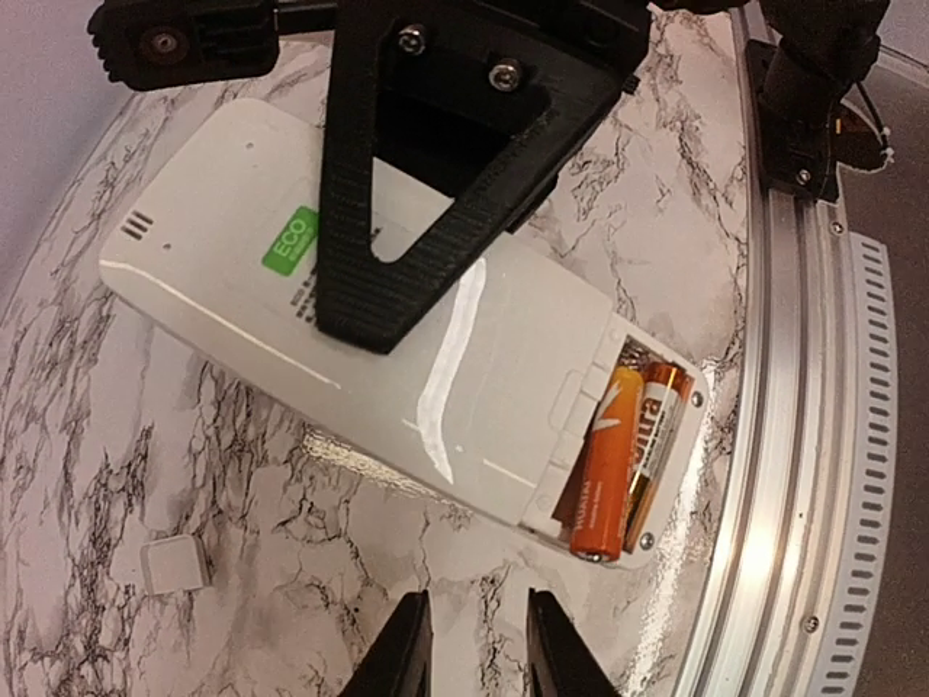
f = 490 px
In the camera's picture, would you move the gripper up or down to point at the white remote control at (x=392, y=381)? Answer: up
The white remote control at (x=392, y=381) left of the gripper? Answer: yes
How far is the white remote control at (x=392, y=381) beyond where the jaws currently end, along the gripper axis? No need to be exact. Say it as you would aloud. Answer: sixteen millimetres
